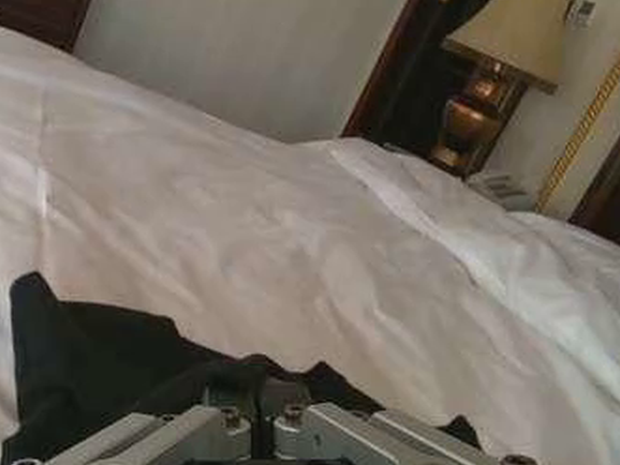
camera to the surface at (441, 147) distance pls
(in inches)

About 114.3 inches.

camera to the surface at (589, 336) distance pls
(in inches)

About 45.2 inches.

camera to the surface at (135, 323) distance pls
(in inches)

About 23.8 inches.

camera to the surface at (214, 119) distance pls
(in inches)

About 66.5 inches.

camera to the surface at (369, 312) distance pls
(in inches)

About 36.7 inches.

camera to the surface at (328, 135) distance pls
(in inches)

About 162.2 inches.

